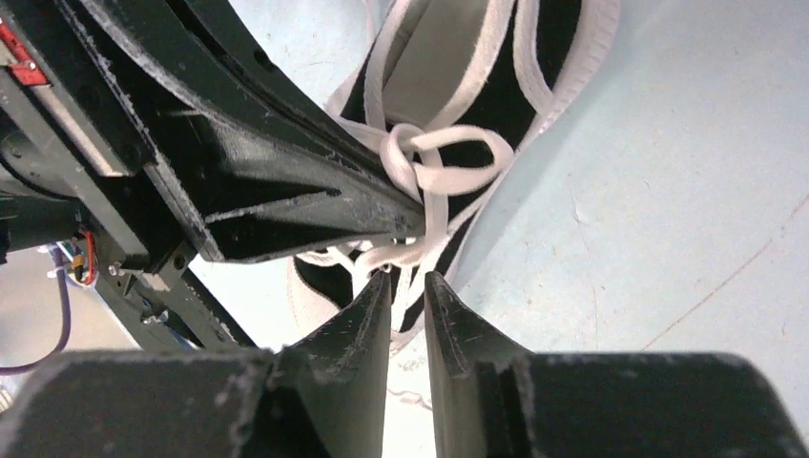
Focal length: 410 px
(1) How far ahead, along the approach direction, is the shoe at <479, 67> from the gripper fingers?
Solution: 4.0 centimetres more.
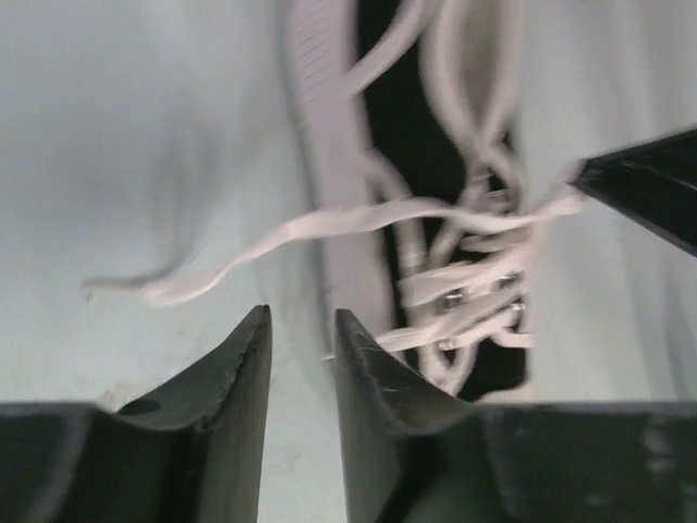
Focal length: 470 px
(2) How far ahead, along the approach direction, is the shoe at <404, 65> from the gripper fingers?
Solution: 7.7 centimetres more.
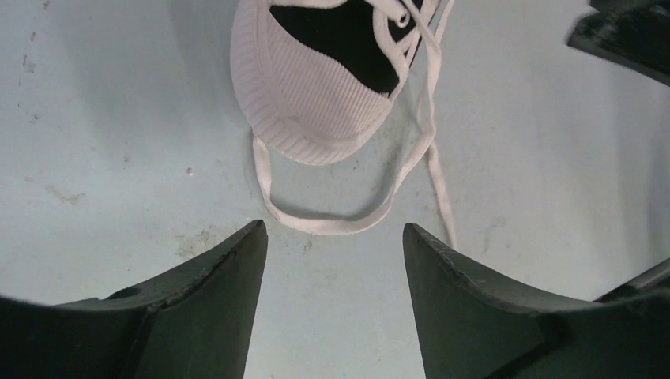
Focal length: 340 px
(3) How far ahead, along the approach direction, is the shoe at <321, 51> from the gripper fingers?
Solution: 7.5 centimetres more.
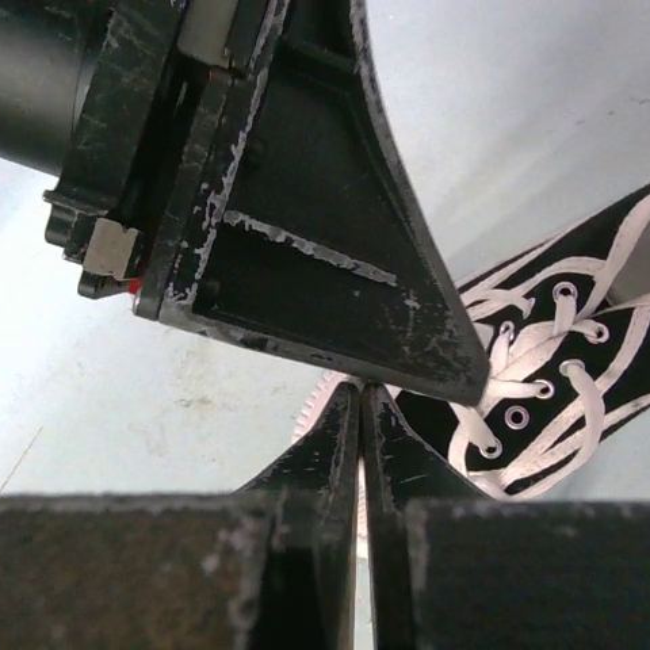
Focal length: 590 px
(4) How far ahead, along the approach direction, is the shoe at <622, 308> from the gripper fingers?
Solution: 5.5 centimetres more.
